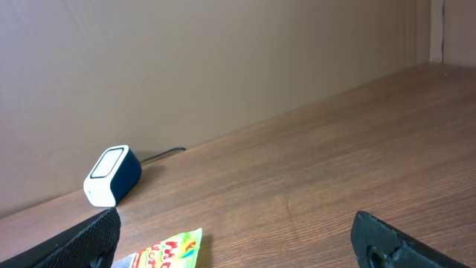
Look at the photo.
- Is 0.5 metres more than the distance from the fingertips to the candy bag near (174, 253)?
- yes
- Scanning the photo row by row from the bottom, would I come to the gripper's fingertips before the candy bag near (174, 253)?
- no
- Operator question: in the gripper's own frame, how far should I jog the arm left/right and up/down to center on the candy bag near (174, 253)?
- left: 0.079 metres, down: 0.194 metres
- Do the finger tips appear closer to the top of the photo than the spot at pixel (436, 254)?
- yes
